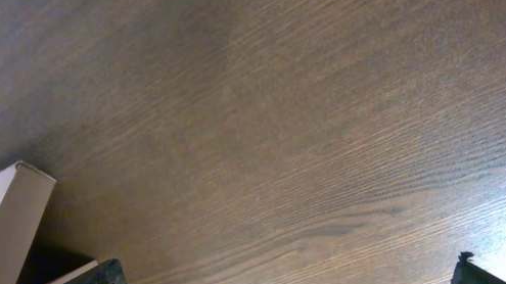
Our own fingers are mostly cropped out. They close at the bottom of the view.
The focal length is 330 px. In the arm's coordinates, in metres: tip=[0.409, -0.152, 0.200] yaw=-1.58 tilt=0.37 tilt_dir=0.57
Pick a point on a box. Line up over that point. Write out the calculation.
Box: at (7, 198)
Where the gripper would land: (339, 167)
Error right in the image: about -0.304 m
Error up in the image: about -0.033 m
Image right, in the arm's axes = (cos(yaw), sin(yaw)) = (cos(-1.58), sin(-1.58)) = (-0.009, -1.000)
Image up, in the arm's axes = (-sin(yaw), cos(yaw)) = (1.000, -0.009)
Move = error right * image right + error up * image up = -0.304 * (-0.009, -1.000) + (-0.033) * (1.000, -0.009) = (-0.030, 0.304) m
Target = tip + move = (0.409, -0.152) + (-0.030, 0.304) = (0.379, 0.152) m
Distance to move = sqrt((-0.030)^2 + 0.304^2) = 0.305 m
Lined up before the move (within 0.02 m)? 0.305 >= 0.02, so no
